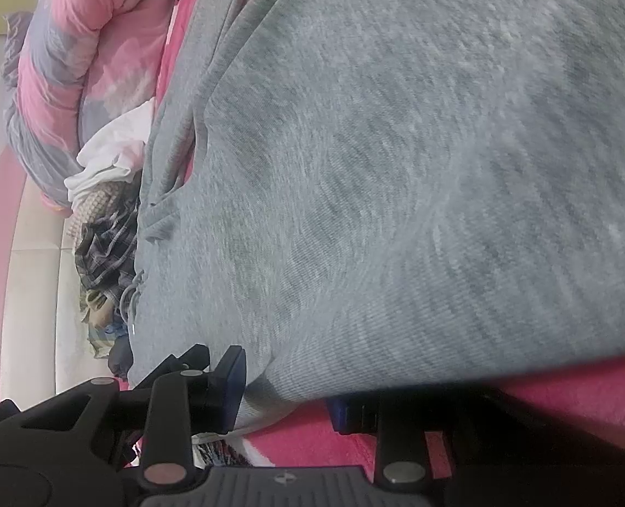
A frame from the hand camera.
the point at <141, 11> depth (from camera): 659 millimetres
the point at <396, 410> camera range: 80 millimetres
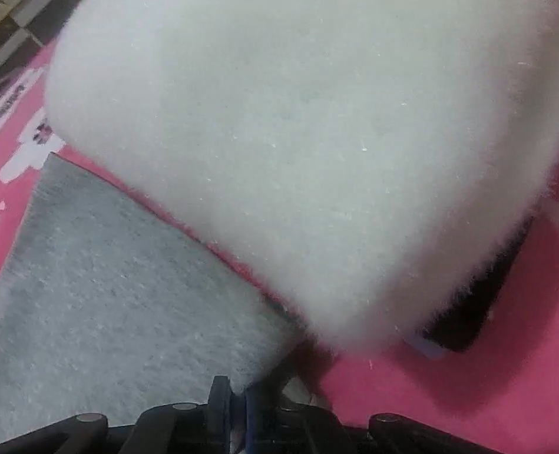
the point at <428, 367> depth (from camera): 132 millimetres
the point at <206, 262> camera range: 195 millimetres
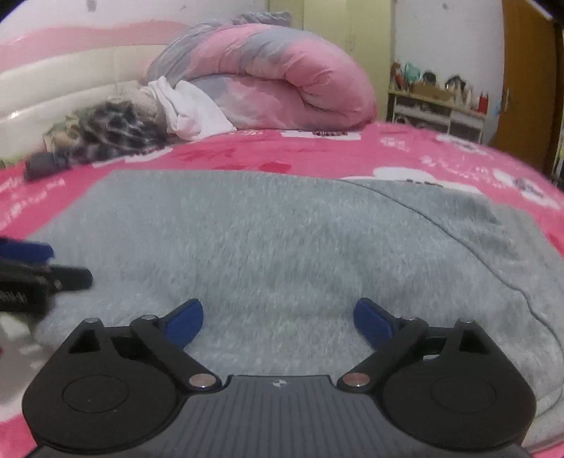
the point at <244, 22> depth (from camera): 770 millimetres
the point at <376, 323> camera range: 105 millimetres
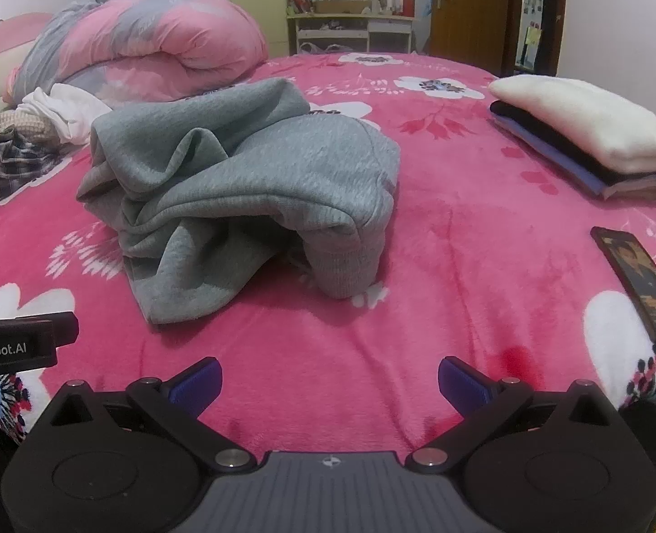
the point at <75, 123> depth (from camera): 516 millimetres
the point at <65, 236> camera range: 303 millimetres
